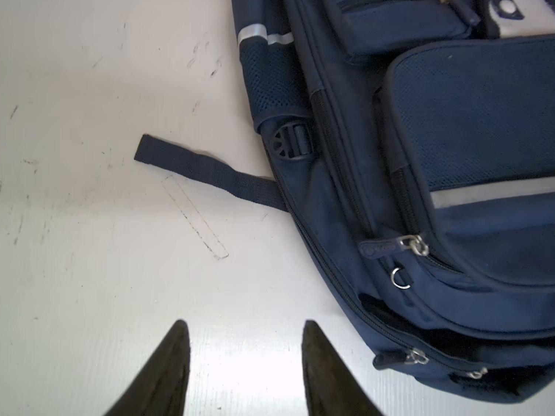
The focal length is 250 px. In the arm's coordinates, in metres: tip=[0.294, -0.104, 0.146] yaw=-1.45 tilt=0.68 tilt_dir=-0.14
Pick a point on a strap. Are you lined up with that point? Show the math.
Strap: pixel (158, 153)
Where the gripper would land, going straight down: (217, 281)
Error right in the picture ≈ -0.057 m
Error up in the picture ≈ 0.110 m
Picture right, in the arm's axes = (cos(yaw), sin(yaw)) = (cos(-1.45), sin(-1.45)) = (0.121, -0.993)
Picture up, in the arm's axes = (-sin(yaw), cos(yaw)) = (0.993, 0.121)
Move = error right · picture right + error up · picture up = -0.057 · (0.121, -0.993) + 0.110 · (0.993, 0.121) = (0.102, 0.070) m
Goal = tip + move = (0.294, -0.104) + (0.102, 0.070) = (0.396, -0.034) m
Length of the move = √(0.102² + 0.070²) = 0.124 m
Lined up (within 0.02 m)? 0.124 ≥ 0.02, so no
